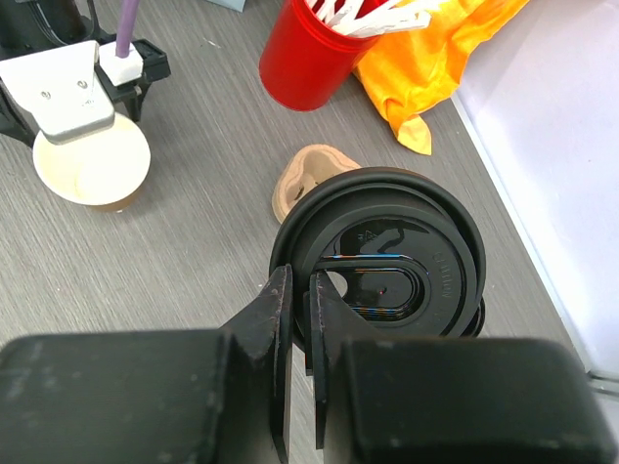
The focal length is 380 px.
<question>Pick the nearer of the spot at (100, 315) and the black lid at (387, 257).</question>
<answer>The black lid at (387, 257) is nearer.</answer>
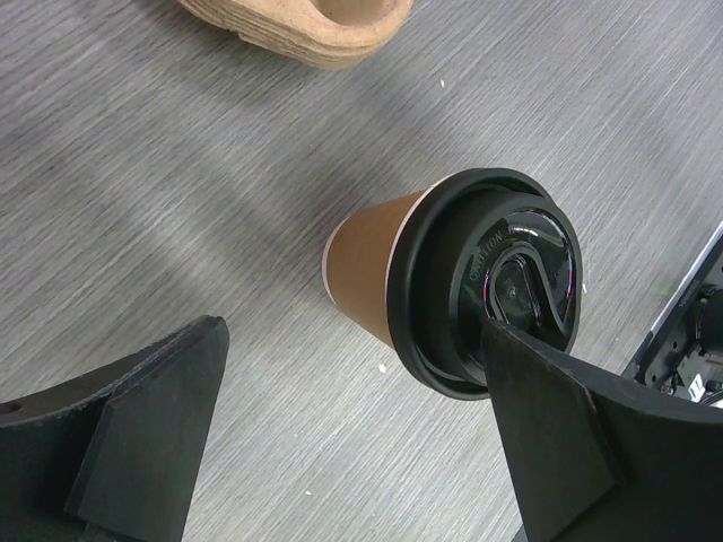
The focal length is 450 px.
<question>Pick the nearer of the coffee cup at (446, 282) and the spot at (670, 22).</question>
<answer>The coffee cup at (446, 282) is nearer.</answer>
